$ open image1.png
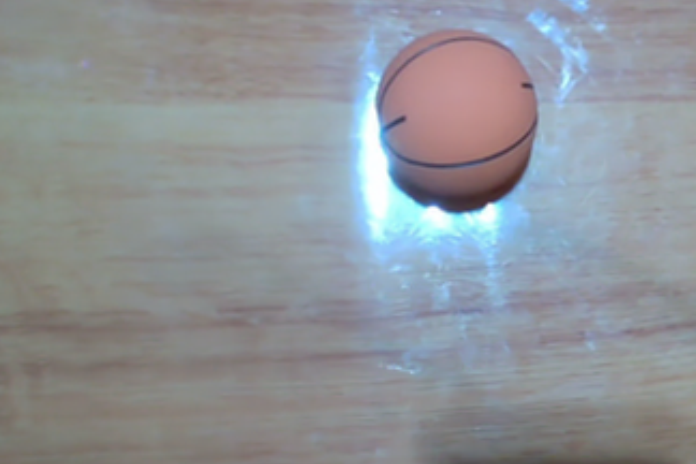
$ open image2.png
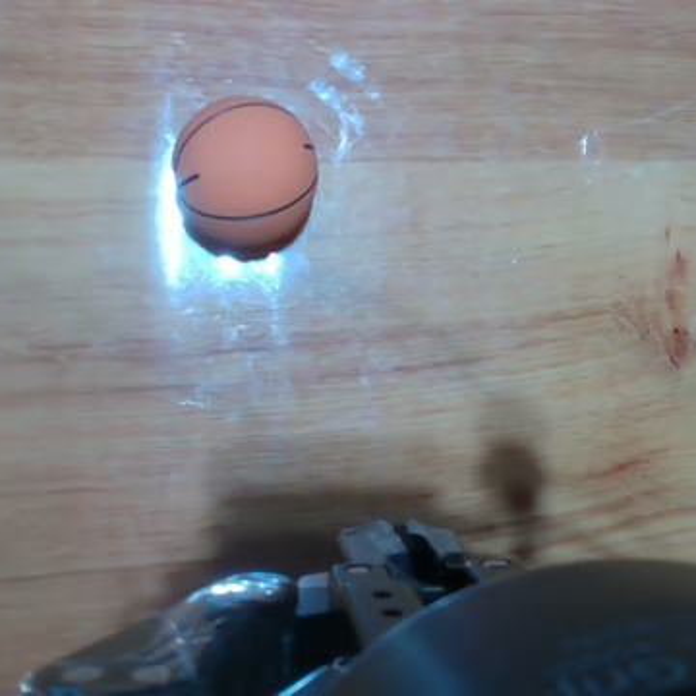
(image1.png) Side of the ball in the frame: right.
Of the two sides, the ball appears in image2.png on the left.
